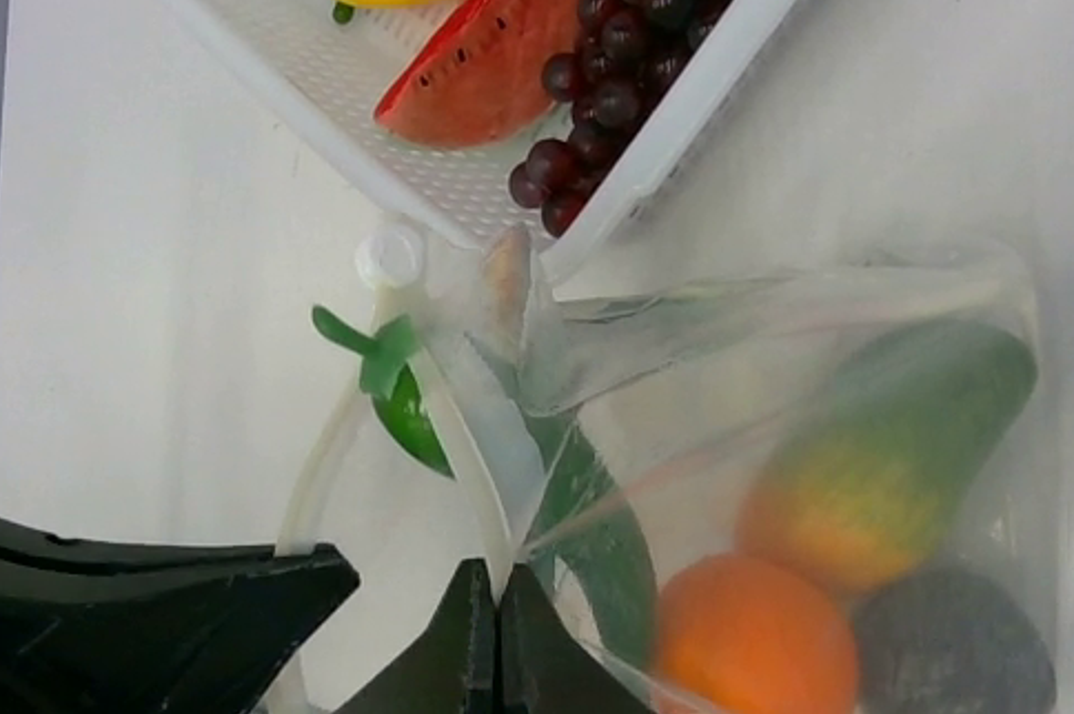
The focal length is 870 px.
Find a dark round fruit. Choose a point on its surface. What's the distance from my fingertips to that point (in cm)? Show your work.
Where the fingertips would meet: pixel (497, 584), depth ≈ 14.9 cm
Dark round fruit: pixel (953, 648), depth ≈ 31.7 cm
Forward = object depth − fingertip depth = 31.7 − 14.9 = 16.8 cm
Right of the fingertips ≈ 16.5 cm
Down from the fingertips ≈ 4.6 cm
Total distance = √(forward² + right² + down²) = √(16.8² + 16.5² + 4.6²) = 24.0 cm
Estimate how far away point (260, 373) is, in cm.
52.9
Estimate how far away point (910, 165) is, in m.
0.338
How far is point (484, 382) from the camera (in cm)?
16.9
